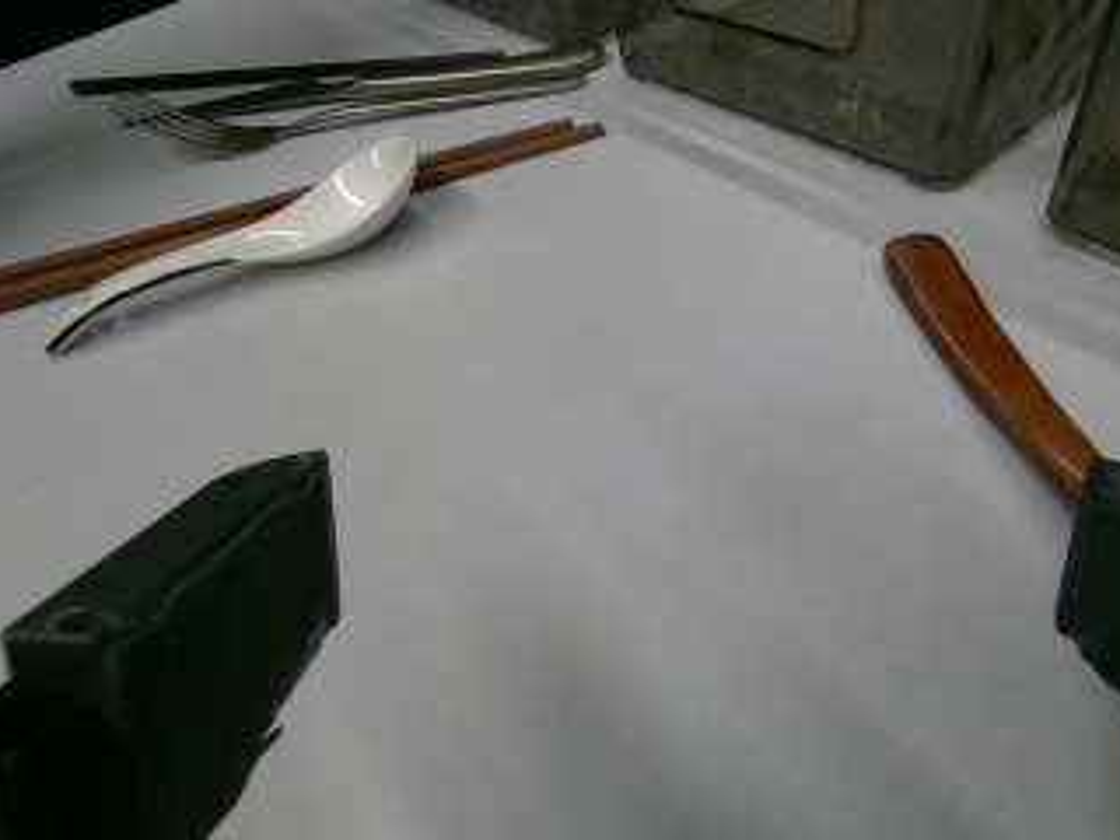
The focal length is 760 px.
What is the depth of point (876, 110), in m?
0.216
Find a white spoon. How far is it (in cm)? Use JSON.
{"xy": [348, 204], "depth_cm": 24.4}
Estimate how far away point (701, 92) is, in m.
0.268
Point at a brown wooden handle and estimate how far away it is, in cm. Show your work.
Position in the image: (971, 341)
Opposite edges: (966, 383), (1014, 348)
Apparent size = √((1014 - 966)² + (383 - 348)²) = 59 px
Physical size ≈ 1.4 cm
Distance from the camera = focal length · physical size / apparent size = 760 · 1.4 / 59 = 18.0 cm
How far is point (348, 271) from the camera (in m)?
0.244
